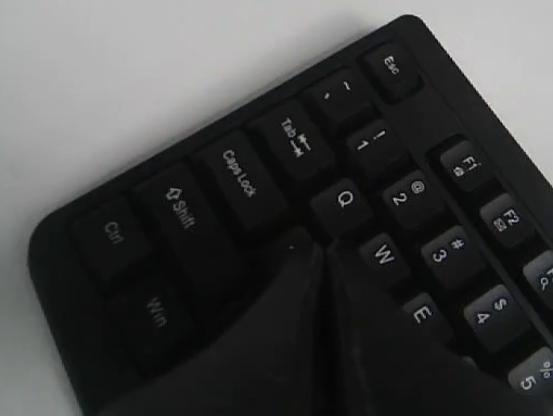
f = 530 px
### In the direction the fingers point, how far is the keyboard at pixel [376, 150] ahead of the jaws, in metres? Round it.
Around 0.05 meters to go.

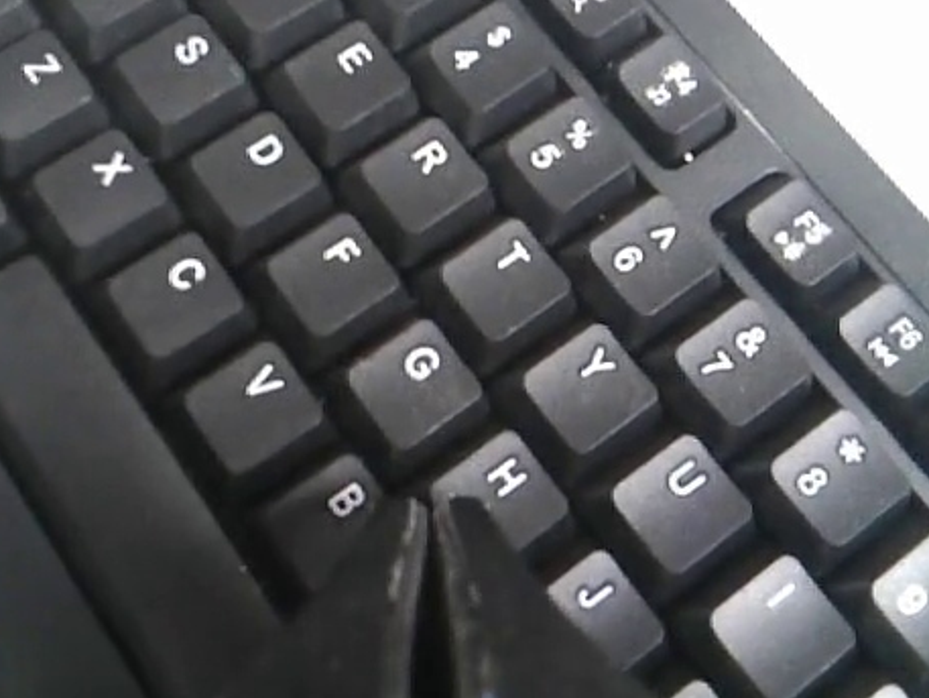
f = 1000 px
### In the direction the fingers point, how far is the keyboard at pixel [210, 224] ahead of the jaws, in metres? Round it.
Around 0.04 meters to go.

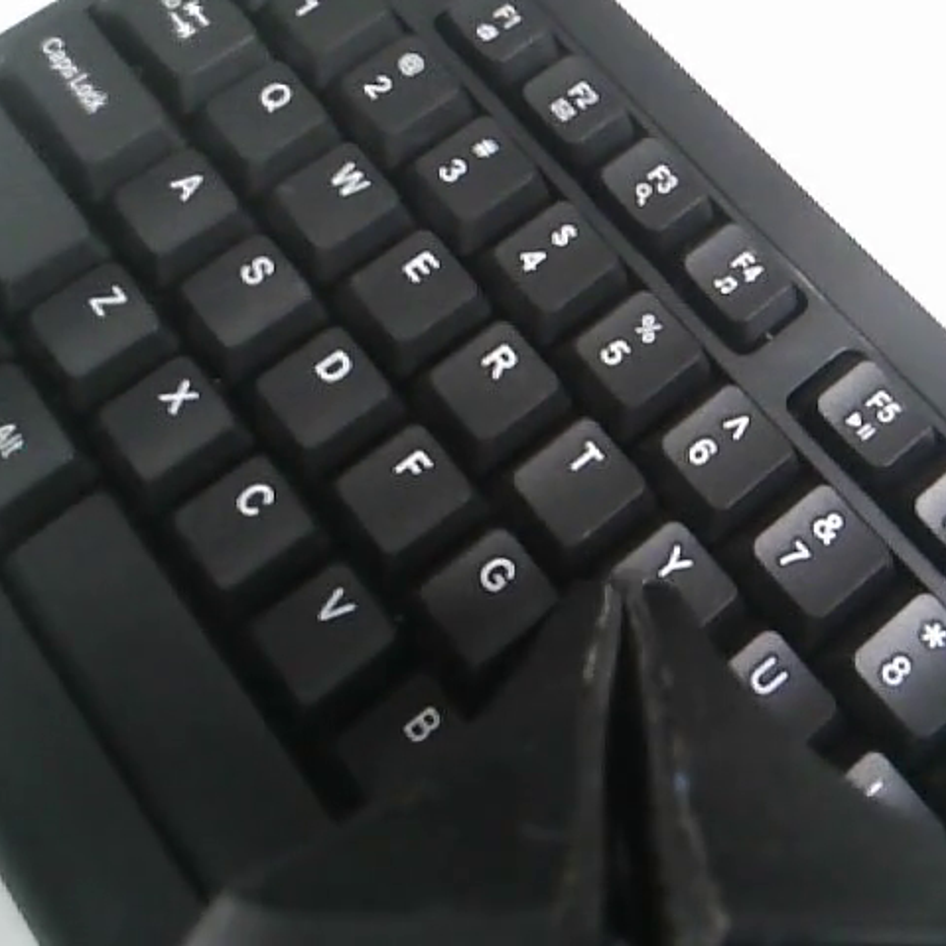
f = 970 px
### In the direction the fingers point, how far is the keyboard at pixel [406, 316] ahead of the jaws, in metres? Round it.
Around 0.04 meters to go.

